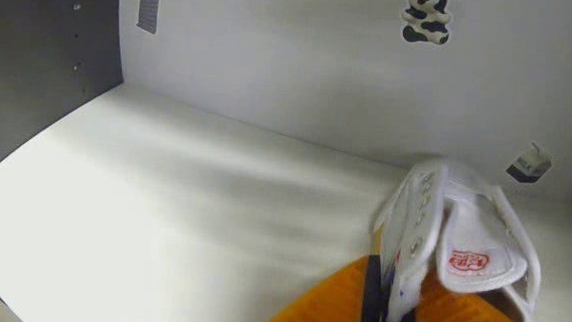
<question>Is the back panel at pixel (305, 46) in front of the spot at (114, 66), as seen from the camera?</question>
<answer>Yes.</answer>
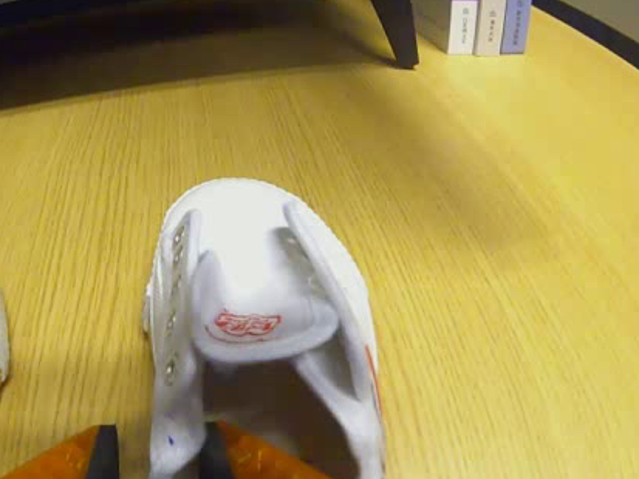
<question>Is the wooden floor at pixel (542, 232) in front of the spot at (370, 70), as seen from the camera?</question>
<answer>Yes.</answer>
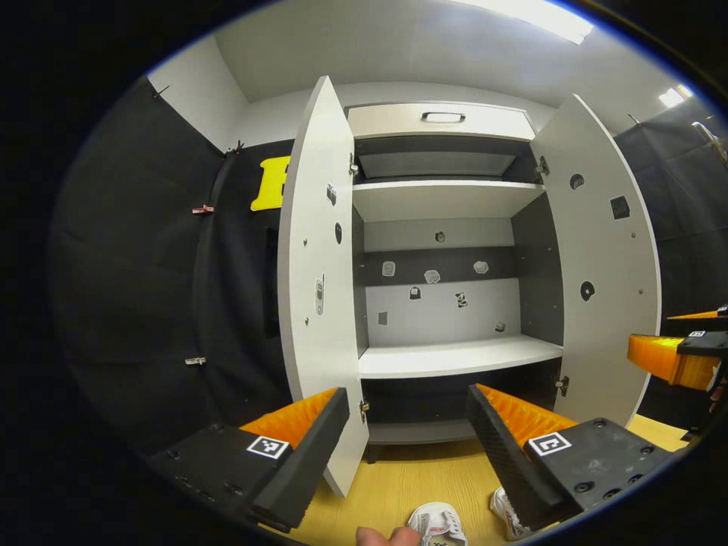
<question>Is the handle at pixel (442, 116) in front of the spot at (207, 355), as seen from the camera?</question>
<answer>Yes.</answer>
